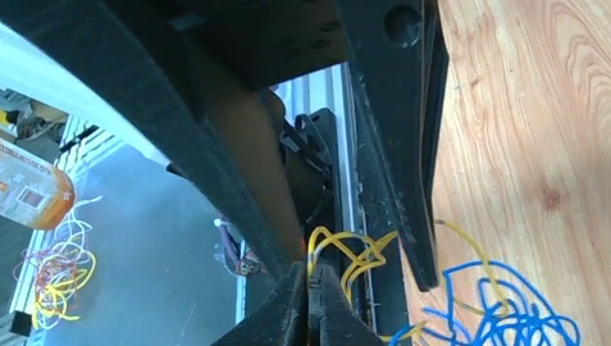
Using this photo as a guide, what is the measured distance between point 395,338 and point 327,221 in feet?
0.428

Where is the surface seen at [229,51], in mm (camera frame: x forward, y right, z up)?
(150, -20, 32)

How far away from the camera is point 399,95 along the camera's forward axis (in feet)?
0.412

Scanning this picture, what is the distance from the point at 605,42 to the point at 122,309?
531mm

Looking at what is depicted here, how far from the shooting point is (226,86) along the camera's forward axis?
0.149m

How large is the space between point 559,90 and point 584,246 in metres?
0.124

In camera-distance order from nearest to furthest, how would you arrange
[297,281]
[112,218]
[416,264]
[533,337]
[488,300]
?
[297,281] → [416,264] → [533,337] → [488,300] → [112,218]

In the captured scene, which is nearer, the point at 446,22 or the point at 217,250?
the point at 446,22

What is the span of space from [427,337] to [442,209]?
96mm

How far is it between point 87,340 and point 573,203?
53.2cm

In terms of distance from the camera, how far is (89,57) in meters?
0.117

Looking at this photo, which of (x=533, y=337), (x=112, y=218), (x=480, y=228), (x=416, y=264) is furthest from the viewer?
(x=112, y=218)

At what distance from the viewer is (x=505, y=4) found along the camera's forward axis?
0.465 meters

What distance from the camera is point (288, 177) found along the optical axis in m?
0.449

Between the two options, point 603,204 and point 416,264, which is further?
point 603,204

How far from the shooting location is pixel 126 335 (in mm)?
581

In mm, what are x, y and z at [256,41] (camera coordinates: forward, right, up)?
(149, -13, 35)

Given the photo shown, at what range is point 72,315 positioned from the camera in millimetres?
669

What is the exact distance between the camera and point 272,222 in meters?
0.151

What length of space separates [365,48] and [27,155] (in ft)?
2.546

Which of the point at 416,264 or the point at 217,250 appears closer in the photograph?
the point at 416,264

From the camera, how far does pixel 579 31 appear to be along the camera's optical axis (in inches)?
15.86

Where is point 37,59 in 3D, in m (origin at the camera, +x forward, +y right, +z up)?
(0.346, -0.162, 0.068)
